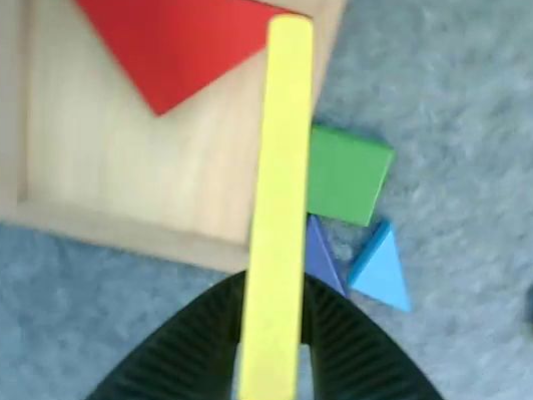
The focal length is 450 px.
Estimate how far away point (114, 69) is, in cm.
17.6
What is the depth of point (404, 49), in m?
0.174
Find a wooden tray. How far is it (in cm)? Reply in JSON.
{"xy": [119, 221], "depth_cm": 20.2}
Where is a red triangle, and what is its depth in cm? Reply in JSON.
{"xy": [170, 42], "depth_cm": 16.5}
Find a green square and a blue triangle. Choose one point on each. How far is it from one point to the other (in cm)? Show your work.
Green square: at (345, 173), depth ≈ 18.4 cm
Blue triangle: at (379, 264), depth ≈ 20.0 cm
Difference across the image ≈ 4.2 cm
Depth difference = 20.0 - 18.4 = 1.6 cm
Total distance = sqrt(difference across the image^2 + depth difference^2) = sqrt(4.2^2 + 1.6^2) = 4.5 cm
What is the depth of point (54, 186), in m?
0.195
